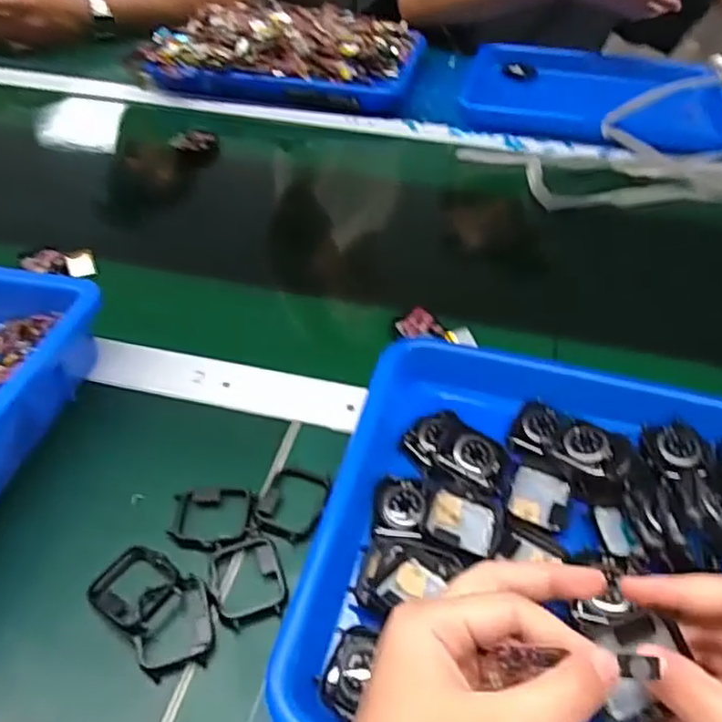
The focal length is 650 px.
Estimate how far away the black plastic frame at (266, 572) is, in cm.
35.2
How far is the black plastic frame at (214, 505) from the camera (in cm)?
37.5
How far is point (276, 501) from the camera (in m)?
0.381
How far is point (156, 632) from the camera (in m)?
0.329
